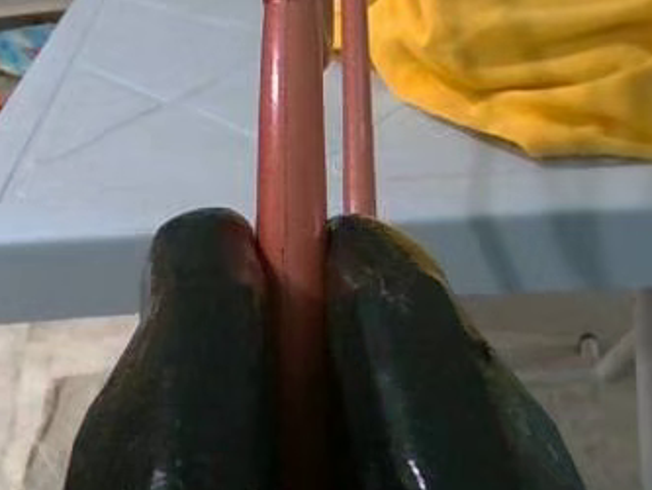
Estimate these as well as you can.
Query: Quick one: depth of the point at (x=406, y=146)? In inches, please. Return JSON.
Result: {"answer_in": 14.7}
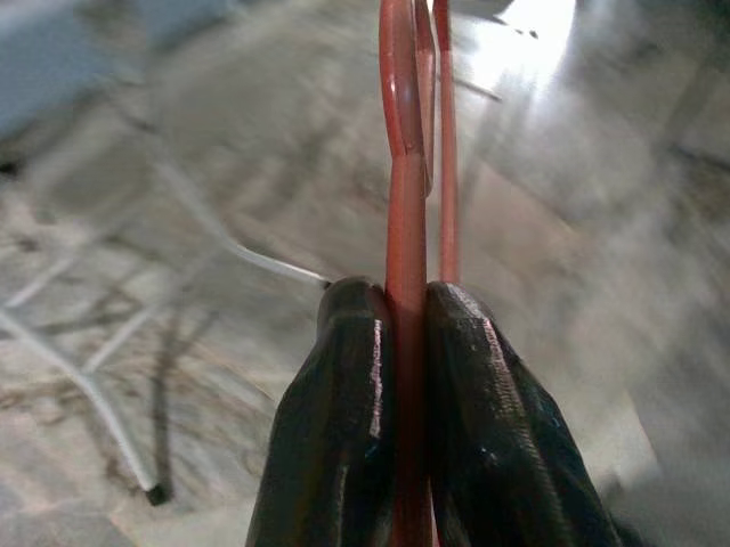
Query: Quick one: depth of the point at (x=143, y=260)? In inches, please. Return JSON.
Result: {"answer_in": 38.7}
